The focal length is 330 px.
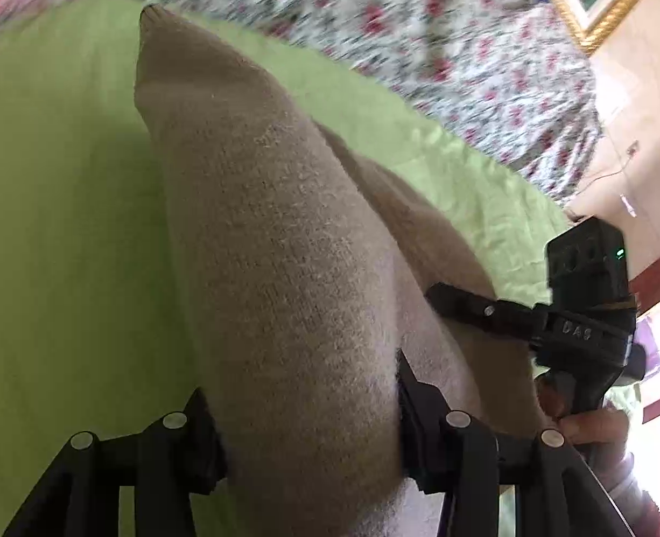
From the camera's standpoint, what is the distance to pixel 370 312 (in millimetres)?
95

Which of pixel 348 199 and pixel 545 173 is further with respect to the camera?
pixel 545 173

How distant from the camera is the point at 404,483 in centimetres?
7.9

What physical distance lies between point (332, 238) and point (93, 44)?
31.0cm

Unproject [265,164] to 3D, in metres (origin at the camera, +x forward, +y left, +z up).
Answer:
(0.100, 0.020, 0.033)

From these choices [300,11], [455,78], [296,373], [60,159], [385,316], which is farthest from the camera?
[455,78]

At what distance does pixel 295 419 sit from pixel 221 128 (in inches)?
3.75

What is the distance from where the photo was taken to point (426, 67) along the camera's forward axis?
17.08 inches

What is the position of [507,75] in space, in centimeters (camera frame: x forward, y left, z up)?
(47.3, -33.2, 35.5)

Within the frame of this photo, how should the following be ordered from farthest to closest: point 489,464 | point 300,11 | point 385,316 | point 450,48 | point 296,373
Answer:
1. point 450,48
2. point 300,11
3. point 385,316
4. point 296,373
5. point 489,464

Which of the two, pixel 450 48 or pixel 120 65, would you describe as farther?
pixel 450 48

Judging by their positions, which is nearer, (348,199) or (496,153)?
(348,199)

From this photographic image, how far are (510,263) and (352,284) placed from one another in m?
0.452

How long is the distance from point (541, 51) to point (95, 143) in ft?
2.383

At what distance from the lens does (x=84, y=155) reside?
16.7cm

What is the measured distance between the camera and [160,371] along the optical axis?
0.482 ft

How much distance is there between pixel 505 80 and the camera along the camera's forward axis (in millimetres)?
481

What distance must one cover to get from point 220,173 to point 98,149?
0.505 feet

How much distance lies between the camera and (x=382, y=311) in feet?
0.329

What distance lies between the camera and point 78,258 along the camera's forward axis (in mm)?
144

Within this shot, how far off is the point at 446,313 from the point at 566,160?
0.857 metres

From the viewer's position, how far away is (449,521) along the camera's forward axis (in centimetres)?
4.8

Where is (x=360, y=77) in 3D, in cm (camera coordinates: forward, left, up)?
(43.1, -4.8, 28.1)
